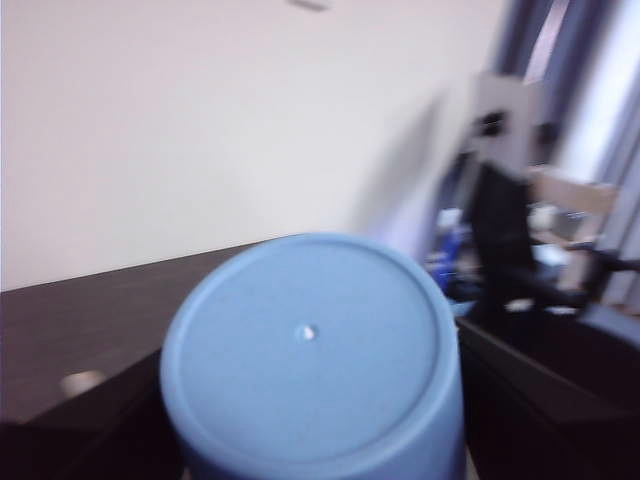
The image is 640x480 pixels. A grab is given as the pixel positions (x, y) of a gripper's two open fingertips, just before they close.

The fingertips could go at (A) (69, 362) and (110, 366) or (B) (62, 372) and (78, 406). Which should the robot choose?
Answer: B

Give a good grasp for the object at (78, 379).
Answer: [[47, 394], [112, 377]]

